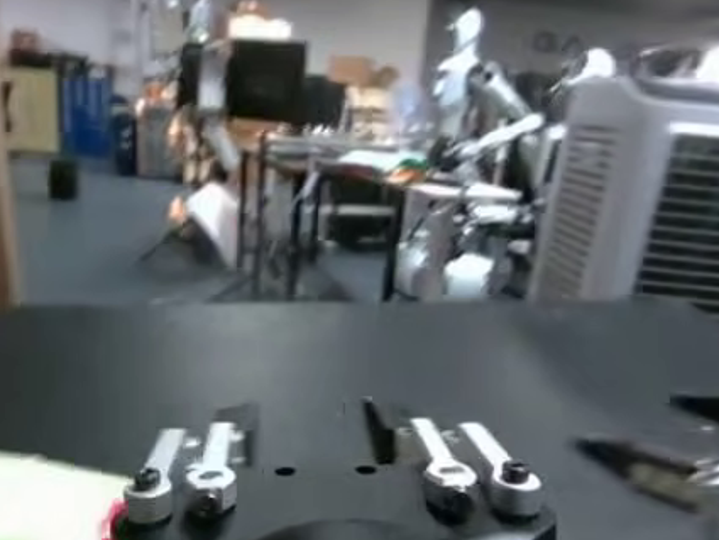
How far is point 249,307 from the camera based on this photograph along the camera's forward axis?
0.660 metres

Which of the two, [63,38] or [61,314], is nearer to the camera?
[61,314]

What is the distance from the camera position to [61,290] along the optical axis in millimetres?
2709

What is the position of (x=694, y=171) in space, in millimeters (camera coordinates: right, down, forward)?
(726, -213, 1313)

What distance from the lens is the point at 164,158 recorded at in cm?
603.0

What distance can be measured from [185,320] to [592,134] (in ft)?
4.070

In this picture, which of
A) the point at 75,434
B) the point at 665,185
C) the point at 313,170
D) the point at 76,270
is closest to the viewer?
the point at 75,434

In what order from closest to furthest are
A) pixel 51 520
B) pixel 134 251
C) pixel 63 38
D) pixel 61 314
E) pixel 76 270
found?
pixel 51 520 → pixel 61 314 → pixel 76 270 → pixel 134 251 → pixel 63 38

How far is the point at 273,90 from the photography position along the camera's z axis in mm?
2206

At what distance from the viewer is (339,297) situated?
119.62 inches

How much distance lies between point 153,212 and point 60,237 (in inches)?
41.19

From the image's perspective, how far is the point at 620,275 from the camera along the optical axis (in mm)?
1371

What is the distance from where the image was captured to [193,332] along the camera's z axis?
1.884 feet

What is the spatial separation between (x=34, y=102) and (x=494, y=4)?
5755 mm

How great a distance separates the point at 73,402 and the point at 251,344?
0.189 m

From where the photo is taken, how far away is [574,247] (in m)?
1.525

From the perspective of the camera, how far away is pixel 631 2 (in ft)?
23.751

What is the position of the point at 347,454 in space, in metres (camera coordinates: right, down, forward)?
(-0.010, 0.139, 0.417)

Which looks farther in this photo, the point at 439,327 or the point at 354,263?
the point at 354,263

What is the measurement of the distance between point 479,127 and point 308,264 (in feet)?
4.258

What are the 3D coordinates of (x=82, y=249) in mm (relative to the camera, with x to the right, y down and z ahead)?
(-1768, -130, 3350)

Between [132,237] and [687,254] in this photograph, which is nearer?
[687,254]

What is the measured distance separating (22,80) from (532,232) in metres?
6.616
